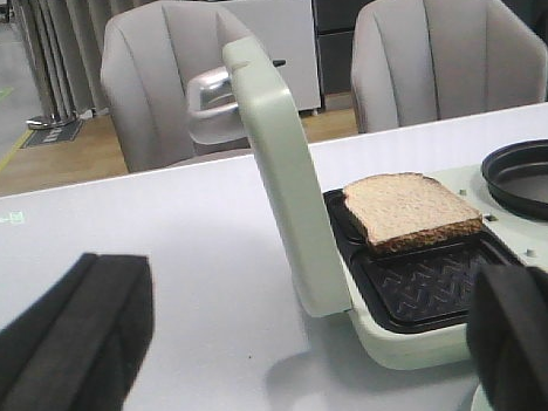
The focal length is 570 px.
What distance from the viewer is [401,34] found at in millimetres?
1364

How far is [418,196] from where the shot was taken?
1.824 feet

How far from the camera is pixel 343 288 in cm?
37.8

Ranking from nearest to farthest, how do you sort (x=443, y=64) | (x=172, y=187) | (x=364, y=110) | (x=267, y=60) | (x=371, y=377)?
(x=267, y=60) → (x=371, y=377) → (x=172, y=187) → (x=364, y=110) → (x=443, y=64)

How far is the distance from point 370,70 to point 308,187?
1.03m

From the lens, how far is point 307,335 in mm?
508

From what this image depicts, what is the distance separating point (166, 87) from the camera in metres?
1.69

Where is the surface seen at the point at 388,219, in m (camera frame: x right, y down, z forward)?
(0.105, 0.013, 0.522)

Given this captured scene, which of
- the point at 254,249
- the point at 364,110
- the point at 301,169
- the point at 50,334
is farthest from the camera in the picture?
the point at 364,110

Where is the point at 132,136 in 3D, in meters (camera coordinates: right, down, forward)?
(-0.386, -0.191, 1.599)

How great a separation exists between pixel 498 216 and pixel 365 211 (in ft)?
0.40

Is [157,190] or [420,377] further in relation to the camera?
[157,190]

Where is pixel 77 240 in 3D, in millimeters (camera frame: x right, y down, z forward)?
(-239, 42, 731)

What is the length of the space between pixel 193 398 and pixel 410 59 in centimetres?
111.8

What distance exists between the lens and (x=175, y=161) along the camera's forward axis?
1744 mm

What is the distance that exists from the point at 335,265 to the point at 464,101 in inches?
45.57

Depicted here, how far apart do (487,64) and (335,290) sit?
1163 millimetres

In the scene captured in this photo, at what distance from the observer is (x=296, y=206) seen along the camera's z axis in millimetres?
347

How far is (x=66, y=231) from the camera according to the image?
758 mm

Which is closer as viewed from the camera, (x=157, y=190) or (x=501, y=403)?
(x=501, y=403)

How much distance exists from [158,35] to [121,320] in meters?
1.68

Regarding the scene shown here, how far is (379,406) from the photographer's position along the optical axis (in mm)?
426

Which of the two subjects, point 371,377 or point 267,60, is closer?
point 267,60
